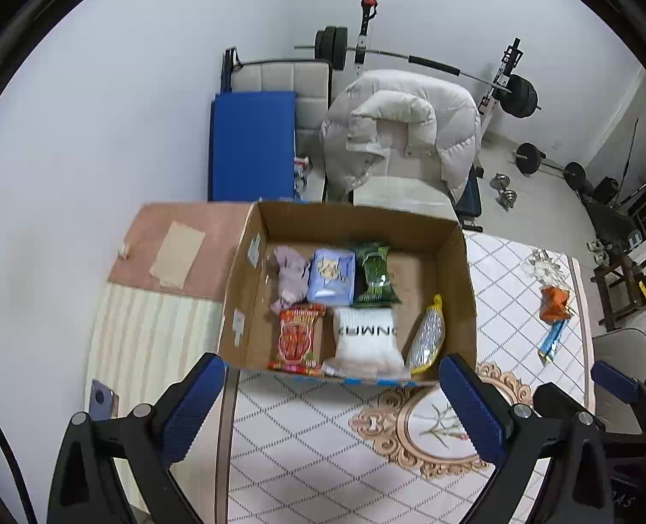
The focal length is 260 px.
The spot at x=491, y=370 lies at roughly 39.8 cm from the camera.
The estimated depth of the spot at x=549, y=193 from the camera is 172.7 cm.
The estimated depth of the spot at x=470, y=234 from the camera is 53.6 cm.
